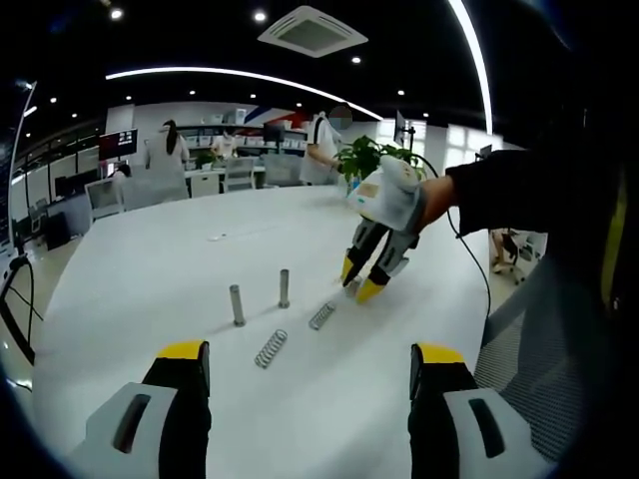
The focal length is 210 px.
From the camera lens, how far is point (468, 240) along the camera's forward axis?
0.68 meters

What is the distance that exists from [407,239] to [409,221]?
2.9 cm

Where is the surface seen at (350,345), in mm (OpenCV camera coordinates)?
(45, 119, 236)

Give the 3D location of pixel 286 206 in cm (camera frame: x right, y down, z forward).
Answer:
(-11.6, -17.4, 85.1)

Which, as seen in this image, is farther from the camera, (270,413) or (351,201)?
(351,201)

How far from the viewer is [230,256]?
1.361 ft

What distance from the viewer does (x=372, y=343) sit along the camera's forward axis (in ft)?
0.79

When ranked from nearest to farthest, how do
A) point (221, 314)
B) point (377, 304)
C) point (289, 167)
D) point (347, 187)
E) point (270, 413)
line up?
point (270, 413)
point (221, 314)
point (377, 304)
point (347, 187)
point (289, 167)

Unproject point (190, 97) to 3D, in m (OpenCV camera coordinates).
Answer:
(-3.132, -3.813, 3.605)

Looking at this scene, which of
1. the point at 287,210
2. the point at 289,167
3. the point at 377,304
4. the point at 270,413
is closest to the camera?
the point at 270,413

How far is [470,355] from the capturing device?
0.20m

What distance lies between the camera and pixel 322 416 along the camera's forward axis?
149 millimetres

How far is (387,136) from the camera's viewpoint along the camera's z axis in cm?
525.4

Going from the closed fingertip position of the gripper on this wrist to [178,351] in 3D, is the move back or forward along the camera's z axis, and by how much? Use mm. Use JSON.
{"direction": "back", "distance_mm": 35}

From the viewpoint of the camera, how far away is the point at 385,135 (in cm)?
528.3

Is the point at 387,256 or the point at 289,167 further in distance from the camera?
the point at 289,167

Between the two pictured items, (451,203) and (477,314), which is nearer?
(451,203)

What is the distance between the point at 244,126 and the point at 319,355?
588.6 centimetres

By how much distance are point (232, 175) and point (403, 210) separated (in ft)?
10.05

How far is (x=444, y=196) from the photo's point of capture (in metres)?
0.24

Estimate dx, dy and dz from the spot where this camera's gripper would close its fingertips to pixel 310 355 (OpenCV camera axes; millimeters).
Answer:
(-9, 64, 103)

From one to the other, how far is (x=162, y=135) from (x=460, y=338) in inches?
105.77

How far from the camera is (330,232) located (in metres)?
0.61

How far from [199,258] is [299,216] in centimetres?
41.1

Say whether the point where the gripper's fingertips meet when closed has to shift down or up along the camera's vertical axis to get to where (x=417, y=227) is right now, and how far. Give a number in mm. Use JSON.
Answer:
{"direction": "up", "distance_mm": 85}

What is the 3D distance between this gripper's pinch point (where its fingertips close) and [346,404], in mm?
107

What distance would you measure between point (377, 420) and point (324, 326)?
14.3 cm
